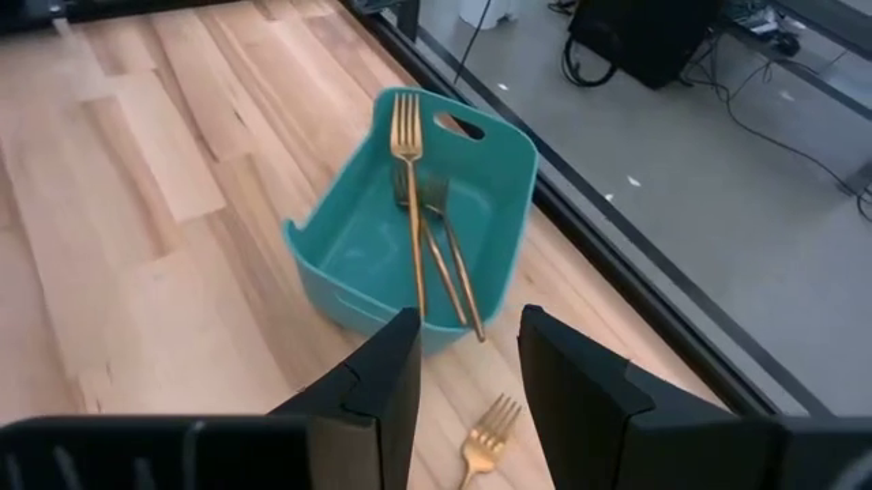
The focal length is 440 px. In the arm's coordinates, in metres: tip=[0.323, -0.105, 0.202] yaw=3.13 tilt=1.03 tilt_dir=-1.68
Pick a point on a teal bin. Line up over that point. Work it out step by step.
Teal bin: pixel (349, 245)
Spot straight below the gripper: (395, 482)
Error right in the image ≈ -0.049 m
Error up in the image ≈ 0.174 m
Image right, in the arm's axes = (cos(yaw), sin(yaw)) = (cos(3.13), sin(3.13)) = (-1.000, 0.012)
Image up, in the arm's axes = (-sin(yaw), cos(yaw)) = (-0.012, -1.000)
Move = error right × image right + error up × image up = -0.049 × (-1.000, 0.012) + 0.174 × (-0.012, -1.000) = (0.047, -0.175) m
New position = tip + move = (0.323, -0.105) + (0.047, -0.175) = (0.370, -0.280) m
Distance to move = √(0.047² + (-0.175)²) = 0.181 m
Already lined up (within 0.02 m)? 0.181 ≥ 0.02, so no
